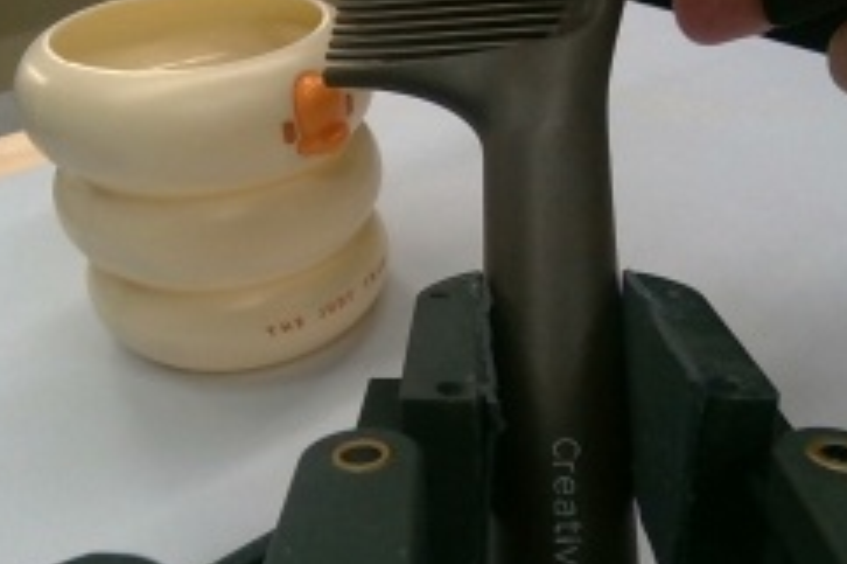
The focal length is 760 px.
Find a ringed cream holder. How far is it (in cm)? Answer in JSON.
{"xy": [211, 148], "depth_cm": 19.8}
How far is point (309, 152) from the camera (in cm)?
20.9
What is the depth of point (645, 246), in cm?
31.1
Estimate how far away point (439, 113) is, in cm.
41.4
